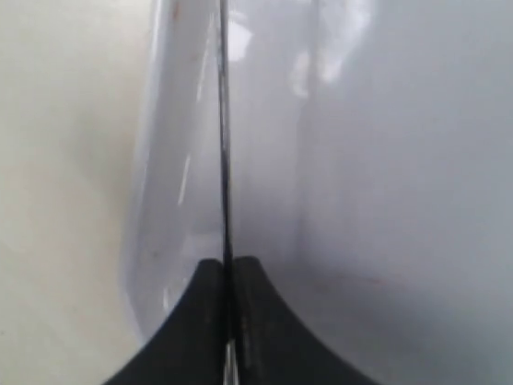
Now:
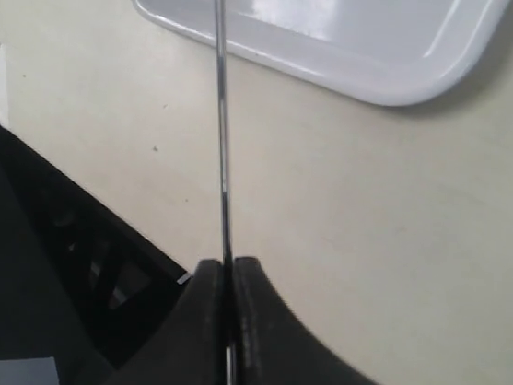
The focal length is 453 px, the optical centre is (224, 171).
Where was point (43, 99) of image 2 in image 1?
[37, 373]
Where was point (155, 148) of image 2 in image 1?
out of view
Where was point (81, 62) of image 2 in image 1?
[77, 352]
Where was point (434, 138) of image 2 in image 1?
out of view
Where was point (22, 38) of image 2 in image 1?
out of view
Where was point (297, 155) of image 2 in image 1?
out of view
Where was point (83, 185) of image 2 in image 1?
out of view
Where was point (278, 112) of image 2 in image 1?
out of view
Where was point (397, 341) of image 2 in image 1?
out of view
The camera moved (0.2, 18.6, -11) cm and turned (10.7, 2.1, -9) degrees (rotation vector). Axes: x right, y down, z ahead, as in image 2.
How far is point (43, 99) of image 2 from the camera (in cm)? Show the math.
Match in image 1: (37, 373)
Lens distortion: small
Corrected for the turn = (37, 373) rotated by (-10.7, -2.1, 9) degrees = (-44, 451)
Parallax in y = 451 - 99 = 352 px
Pixels from centre = 451 - 171 = 280 px
Depth = (focal length × move down - pixels from centre × move ahead) / parallax = (453 × 18.6 - 280 × (-11)) / 352 = (8425.8 - (-3080)) / 352 = 11505.8 / 352 = 32.7 cm
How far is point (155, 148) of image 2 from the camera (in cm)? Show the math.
Match in image 1: out of view, so can't triangulate
Depth ≈ 26.6 cm
